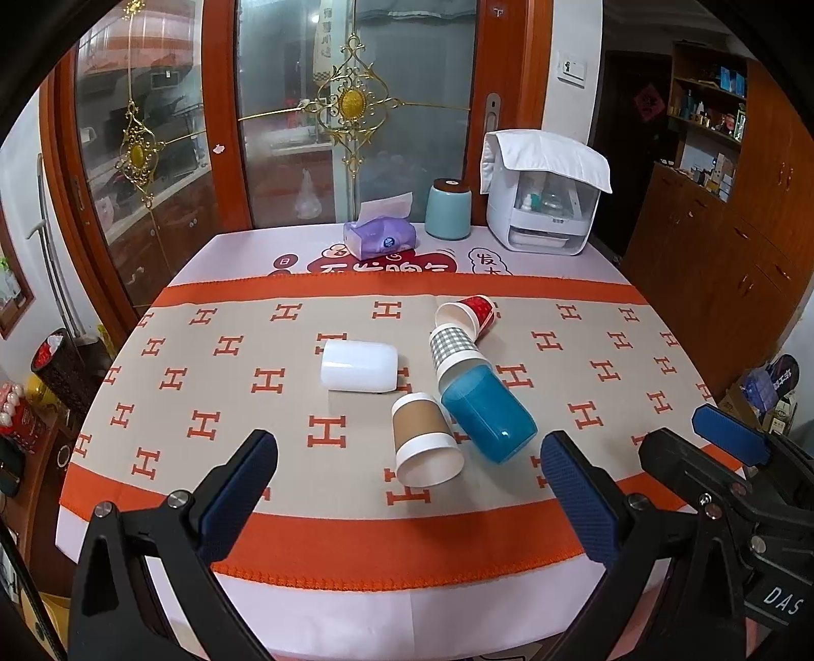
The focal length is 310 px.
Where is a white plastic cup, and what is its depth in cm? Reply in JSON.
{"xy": [358, 366], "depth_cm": 37.0}
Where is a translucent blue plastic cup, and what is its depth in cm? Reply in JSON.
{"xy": [488, 415], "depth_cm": 32.5}
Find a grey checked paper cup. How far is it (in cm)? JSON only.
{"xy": [453, 349], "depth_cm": 37.7}
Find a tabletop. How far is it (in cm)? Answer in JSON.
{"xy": [356, 600], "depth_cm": 22.0}
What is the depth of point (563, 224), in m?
0.642
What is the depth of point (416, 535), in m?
0.274
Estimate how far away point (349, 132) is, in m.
0.651
